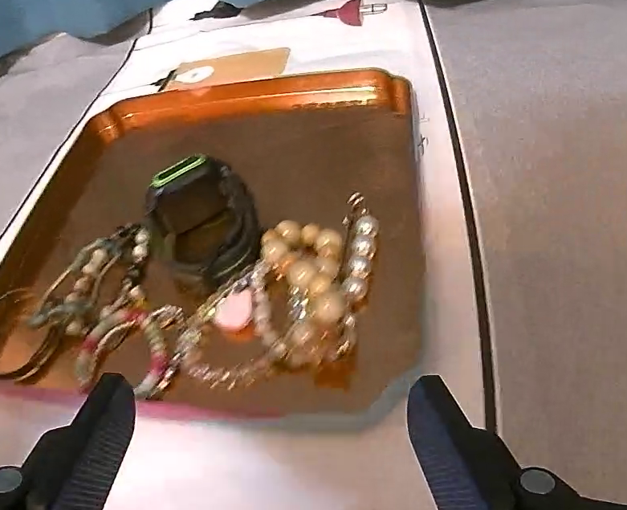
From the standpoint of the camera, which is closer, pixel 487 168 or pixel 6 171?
pixel 487 168

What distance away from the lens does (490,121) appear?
11.67 inches

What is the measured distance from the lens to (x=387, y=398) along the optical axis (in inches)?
7.49

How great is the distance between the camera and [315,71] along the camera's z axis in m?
0.345

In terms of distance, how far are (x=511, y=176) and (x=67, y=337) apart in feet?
0.851

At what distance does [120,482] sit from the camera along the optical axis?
18.3cm

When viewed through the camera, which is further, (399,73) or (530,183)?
(399,73)

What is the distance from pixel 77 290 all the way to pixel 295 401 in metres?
0.146

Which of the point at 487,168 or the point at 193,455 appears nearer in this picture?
the point at 193,455

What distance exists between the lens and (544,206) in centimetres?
24.2

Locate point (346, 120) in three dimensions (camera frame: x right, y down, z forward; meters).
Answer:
(0.023, -0.091, 0.327)

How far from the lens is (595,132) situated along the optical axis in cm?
27.2

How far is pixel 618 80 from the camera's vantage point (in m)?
0.304

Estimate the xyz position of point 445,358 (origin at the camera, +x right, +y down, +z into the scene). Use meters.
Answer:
(0.056, 0.043, 0.198)

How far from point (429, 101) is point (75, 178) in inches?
10.38

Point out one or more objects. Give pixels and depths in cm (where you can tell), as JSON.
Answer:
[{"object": "pink beaded bracelet", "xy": [123, 342]}, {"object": "green-and-black watch", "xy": [199, 222], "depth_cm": 24.9}, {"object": "copper tray", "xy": [251, 91], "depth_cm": 35.6}]

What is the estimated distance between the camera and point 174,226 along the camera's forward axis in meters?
0.248

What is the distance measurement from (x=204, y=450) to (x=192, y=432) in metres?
0.010
